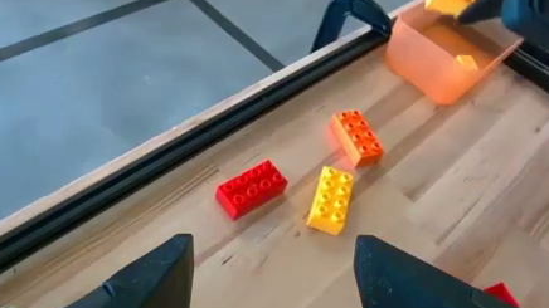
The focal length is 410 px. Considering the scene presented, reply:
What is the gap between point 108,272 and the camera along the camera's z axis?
32.6 cm

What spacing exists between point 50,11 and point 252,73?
96.1 centimetres

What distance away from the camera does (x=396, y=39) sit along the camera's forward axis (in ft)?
1.805

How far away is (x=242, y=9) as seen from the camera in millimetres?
2133

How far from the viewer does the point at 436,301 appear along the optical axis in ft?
0.234

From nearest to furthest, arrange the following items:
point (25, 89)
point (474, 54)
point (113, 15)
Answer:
point (474, 54) < point (25, 89) < point (113, 15)

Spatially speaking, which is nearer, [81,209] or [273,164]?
[81,209]

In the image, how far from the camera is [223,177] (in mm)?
409

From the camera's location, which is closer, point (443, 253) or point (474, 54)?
point (443, 253)

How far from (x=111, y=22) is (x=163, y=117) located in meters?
0.625

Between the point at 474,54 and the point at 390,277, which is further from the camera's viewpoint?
the point at 474,54

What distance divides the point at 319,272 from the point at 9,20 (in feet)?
6.389

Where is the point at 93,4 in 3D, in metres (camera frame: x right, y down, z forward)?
(-0.857, -0.708, 1.918)

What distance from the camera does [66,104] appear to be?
1519mm

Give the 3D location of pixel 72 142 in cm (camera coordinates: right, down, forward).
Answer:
(-72.9, -4.2, 142.3)

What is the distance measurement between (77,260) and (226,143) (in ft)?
0.616

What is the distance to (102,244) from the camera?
0.340m

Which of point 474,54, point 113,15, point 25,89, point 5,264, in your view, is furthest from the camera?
point 113,15

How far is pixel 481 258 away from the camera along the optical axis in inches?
16.34

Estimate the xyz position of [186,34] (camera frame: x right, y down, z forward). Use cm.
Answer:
(-41.3, -55.7, 192.4)

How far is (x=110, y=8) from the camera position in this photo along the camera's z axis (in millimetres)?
1923

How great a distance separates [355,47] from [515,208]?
0.279 m

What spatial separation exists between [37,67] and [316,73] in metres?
1.510
